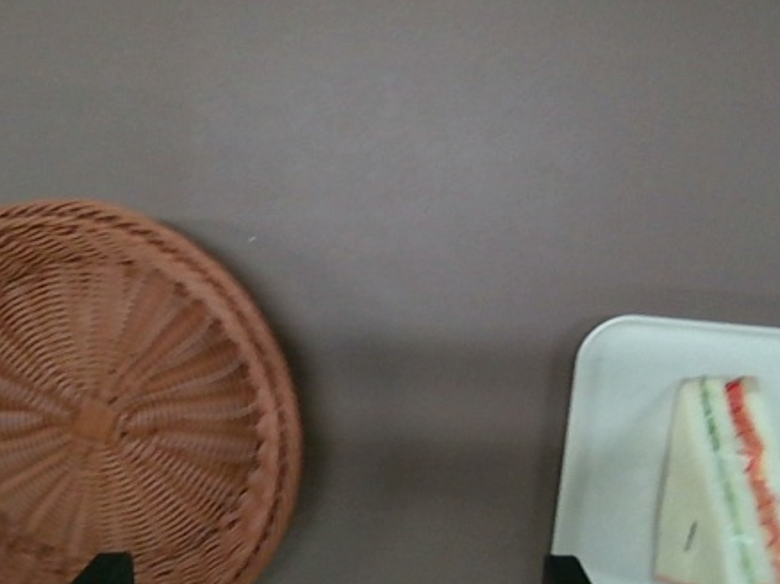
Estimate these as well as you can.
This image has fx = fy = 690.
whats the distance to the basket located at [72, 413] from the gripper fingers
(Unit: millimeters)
Roughly 375 millimeters.
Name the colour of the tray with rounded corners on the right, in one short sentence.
The tray is white.
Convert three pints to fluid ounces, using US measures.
48 US fluid ounces
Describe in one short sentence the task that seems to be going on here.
The gripper seems to be set up to move the sandwich between the tray and the basket.
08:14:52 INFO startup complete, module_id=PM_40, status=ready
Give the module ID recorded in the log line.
PM_40
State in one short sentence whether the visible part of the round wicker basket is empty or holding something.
The visible part of the basket is empty.
